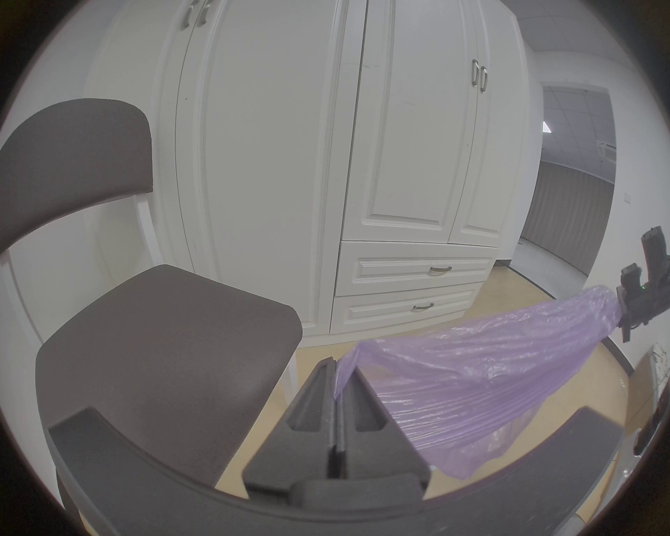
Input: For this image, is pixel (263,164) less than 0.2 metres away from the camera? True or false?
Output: False
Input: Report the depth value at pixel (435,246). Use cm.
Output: 56.2 centimetres
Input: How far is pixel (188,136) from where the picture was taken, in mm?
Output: 264 millimetres
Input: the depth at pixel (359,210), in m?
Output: 0.450 metres
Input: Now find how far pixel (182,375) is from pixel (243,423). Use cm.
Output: 7.5 centimetres
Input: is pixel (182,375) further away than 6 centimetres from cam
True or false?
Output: True
